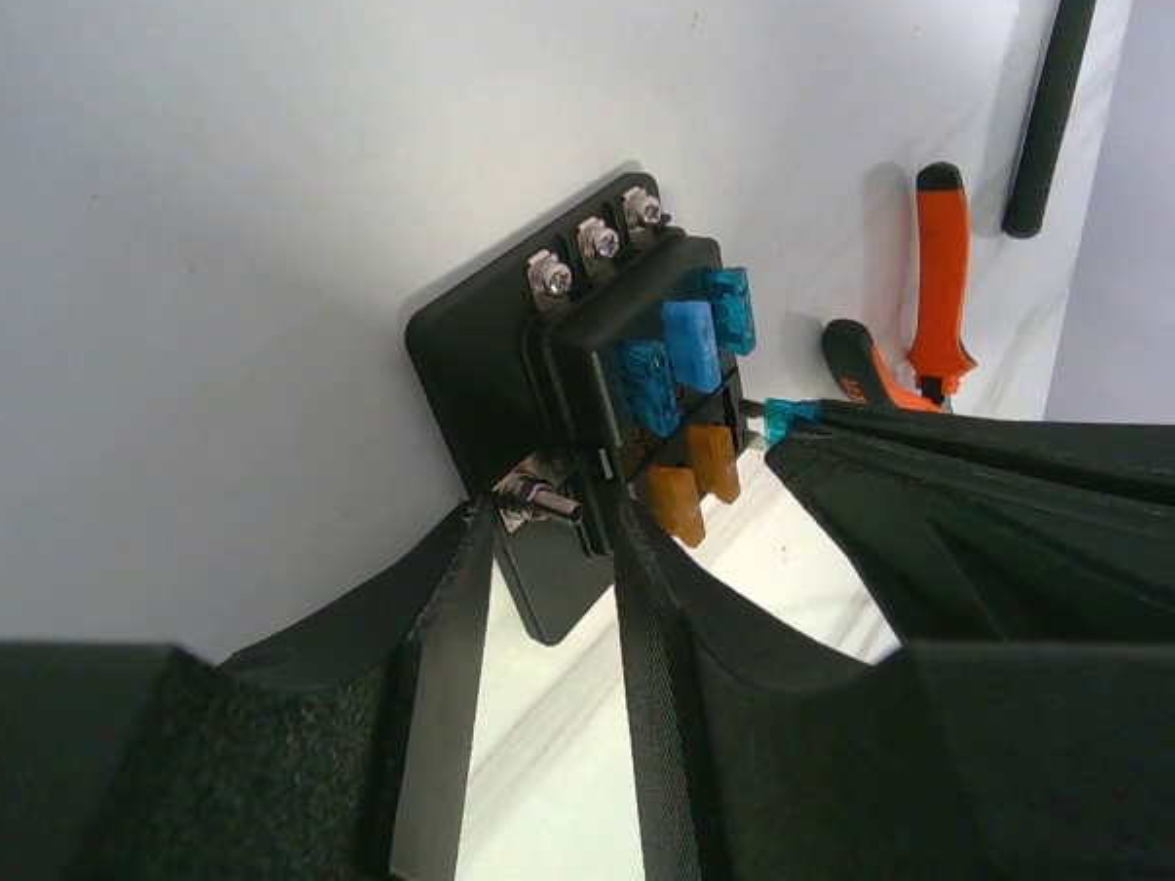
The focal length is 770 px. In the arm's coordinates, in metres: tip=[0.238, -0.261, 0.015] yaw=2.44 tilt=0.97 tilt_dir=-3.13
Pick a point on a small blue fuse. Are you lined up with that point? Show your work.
Small blue fuse: at (727, 287)
Where the gripper would land, going straight down: (519, 508)
Error right in the image ≈ 0.045 m
Error up in the image ≈ 0.040 m
Image right, in the arm's axes = (cos(yaw), sin(yaw)) = (cos(2.44), sin(2.44)) = (-0.764, 0.645)
Image up, in the arm's axes = (-sin(yaw), cos(yaw)) = (-0.645, -0.764)
Move = error right × image right + error up × image up = 0.045 × (-0.764, 0.645) + 0.040 × (-0.645, -0.764) = (-0.060, -0.002) m
Target = tip + move = (0.238, -0.261) + (-0.060, -0.002) = (0.178, -0.263) m
Length of the move = √((-0.060)² + (-0.002)²) = 0.060 m
Lined up (within 0.02 m)? 0.060 ≥ 0.02, so no
